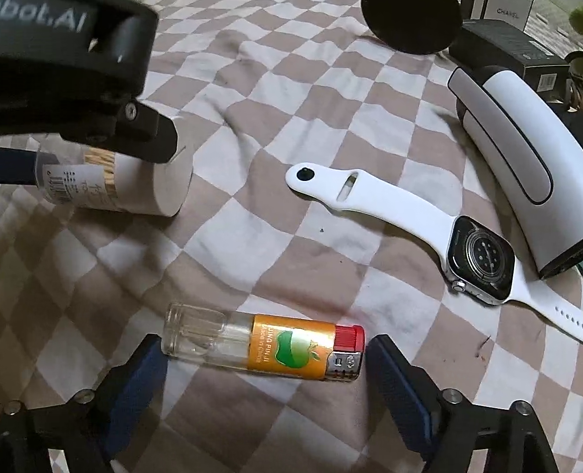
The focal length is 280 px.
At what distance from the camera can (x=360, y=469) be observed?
0.087m

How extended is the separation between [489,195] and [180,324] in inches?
7.22

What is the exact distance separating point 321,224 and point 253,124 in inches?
3.20

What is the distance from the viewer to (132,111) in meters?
0.068

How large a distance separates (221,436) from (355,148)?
0.161 metres

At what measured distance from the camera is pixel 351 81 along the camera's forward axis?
0.189 meters

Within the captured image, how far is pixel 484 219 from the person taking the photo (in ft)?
0.443

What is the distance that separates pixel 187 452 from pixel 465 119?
0.244m

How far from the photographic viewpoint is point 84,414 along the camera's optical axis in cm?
5.2

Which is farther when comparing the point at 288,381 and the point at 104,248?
the point at 104,248

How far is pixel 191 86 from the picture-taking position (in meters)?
0.188

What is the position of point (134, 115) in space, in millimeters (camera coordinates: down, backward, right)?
(-37, -70, -45)

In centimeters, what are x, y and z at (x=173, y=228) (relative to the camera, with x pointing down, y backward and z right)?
(-0.5, -13.4, -5.9)

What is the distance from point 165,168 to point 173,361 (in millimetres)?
84

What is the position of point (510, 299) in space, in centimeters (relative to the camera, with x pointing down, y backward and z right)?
(2.9, -11.1, 11.3)

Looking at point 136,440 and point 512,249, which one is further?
point 512,249

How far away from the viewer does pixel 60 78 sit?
0.032m

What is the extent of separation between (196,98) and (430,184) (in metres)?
0.166

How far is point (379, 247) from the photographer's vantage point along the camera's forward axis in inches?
5.04

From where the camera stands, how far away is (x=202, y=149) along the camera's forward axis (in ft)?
0.519

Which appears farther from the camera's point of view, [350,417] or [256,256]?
[256,256]
